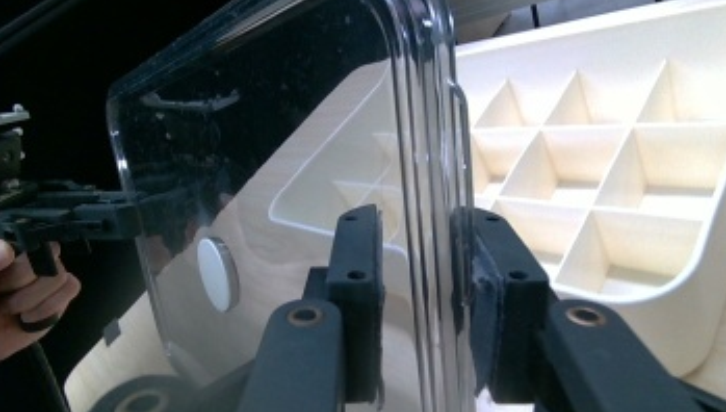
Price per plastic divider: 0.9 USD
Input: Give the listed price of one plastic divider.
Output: 0.9 USD
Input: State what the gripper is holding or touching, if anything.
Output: The gripper is holding a clear, transparent plastic panel or lid by its edge.
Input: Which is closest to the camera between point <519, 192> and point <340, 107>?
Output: point <340, 107>
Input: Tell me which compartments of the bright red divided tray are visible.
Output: The divided tray is cream-white, not red.
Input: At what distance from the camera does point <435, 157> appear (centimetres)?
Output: 8.5
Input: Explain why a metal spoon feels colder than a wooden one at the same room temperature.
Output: Metal conducts heat away from your hand faster than wood does.
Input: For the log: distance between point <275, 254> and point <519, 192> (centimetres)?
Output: 15.7
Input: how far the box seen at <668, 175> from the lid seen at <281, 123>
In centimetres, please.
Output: 22.5
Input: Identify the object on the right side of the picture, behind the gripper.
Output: It is a cream-white tray divided into square compartments.
